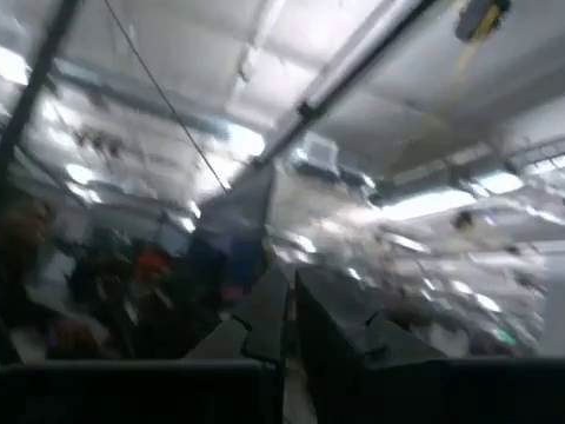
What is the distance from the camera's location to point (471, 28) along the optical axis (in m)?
1.769

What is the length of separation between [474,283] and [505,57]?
2487mm

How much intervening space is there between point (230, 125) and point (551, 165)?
221.3cm

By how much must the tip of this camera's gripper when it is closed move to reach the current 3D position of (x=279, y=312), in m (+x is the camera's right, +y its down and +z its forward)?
(-0.003, 0.001, -0.034)

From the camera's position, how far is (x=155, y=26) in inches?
91.98

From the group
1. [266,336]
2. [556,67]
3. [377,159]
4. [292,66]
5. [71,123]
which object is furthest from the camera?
[71,123]

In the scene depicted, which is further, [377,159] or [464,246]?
[464,246]

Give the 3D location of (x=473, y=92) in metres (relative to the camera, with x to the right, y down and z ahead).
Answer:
(1.058, -0.664, 2.206)

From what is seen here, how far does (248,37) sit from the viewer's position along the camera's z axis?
7.343 ft

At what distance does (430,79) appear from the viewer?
2210mm

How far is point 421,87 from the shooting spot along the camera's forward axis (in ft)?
7.482

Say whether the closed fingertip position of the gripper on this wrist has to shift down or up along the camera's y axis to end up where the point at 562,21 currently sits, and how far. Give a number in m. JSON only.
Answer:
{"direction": "up", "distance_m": 0.839}

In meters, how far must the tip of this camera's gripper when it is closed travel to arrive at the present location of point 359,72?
2.221

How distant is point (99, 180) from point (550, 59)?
12.049 ft

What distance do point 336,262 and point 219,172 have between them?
4.625ft

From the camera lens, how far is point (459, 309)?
3.736 m

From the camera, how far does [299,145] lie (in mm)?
3054

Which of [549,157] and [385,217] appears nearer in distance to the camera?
[549,157]

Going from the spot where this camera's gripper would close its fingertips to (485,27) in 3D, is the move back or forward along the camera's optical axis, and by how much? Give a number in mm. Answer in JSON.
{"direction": "forward", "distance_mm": 1639}

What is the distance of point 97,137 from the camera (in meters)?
3.390

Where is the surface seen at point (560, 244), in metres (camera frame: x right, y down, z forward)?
(2.247, 0.263, 3.259)

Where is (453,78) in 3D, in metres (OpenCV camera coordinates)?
(0.928, -0.728, 2.157)

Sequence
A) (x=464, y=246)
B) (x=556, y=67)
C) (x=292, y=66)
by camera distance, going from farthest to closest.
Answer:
(x=464, y=246), (x=292, y=66), (x=556, y=67)

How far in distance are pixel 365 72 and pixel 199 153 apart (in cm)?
174.7

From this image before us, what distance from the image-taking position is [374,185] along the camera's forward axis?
3319 mm

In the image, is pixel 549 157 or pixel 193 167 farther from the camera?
pixel 193 167

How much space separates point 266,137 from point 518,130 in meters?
1.691
